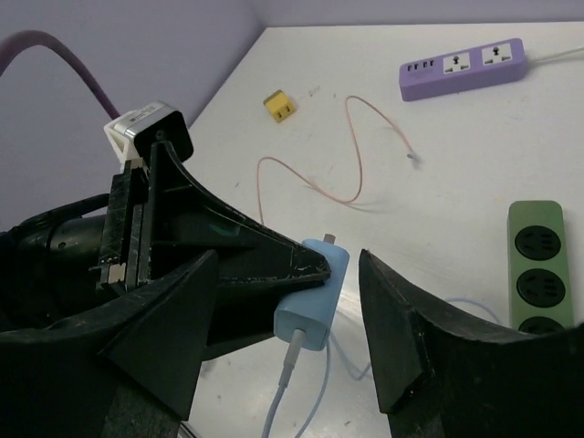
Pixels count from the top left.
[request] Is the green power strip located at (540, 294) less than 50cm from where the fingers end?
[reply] yes
